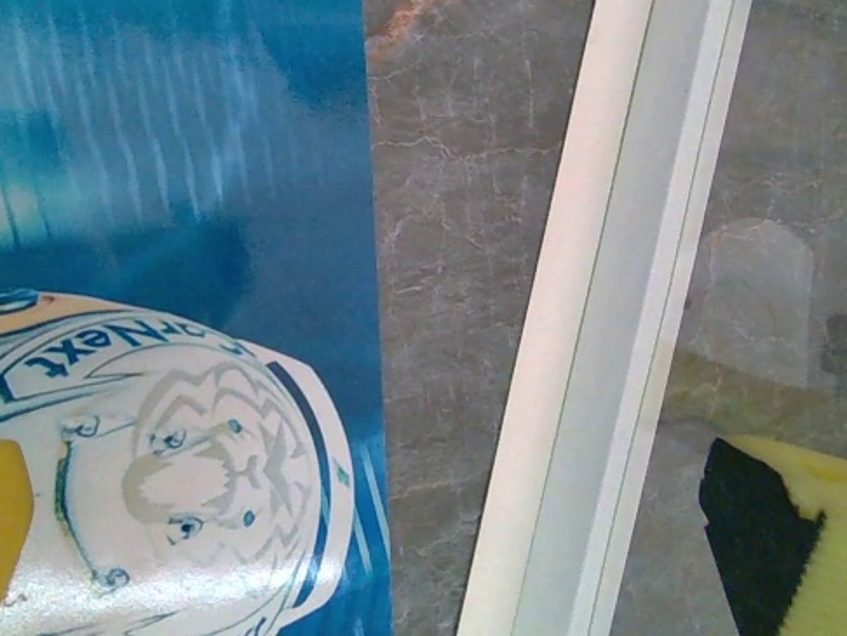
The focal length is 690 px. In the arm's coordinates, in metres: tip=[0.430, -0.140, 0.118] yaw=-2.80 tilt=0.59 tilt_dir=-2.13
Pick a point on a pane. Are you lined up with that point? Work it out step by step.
Pane: at (799, 349)
Going straight down, the gripper lands at: (190, 318)
Error right in the image ≈ 0.261 m
Error up in the image ≈ -0.044 m
Image right, in the arm's axes = (cos(yaw), sin(yaw)) = (cos(-2.80), sin(-2.80)) = (-0.942, -0.335)
Image up, in the arm's axes = (-sin(yaw), cos(yaw)) = (0.335, -0.942)
Move = error right × image right + error up × image up = 0.261 × (-0.942, -0.335) + (-0.044) × (0.335, -0.942) = (-0.261, -0.046) m
Target = tip + move = (0.430, -0.140) + (-0.261, -0.046) = (0.169, -0.186) m
Length of the move = √((-0.261)² + (-0.046)²) = 0.265 m
Lined up (within 0.02 m)? 0.265 ≥ 0.02, so no
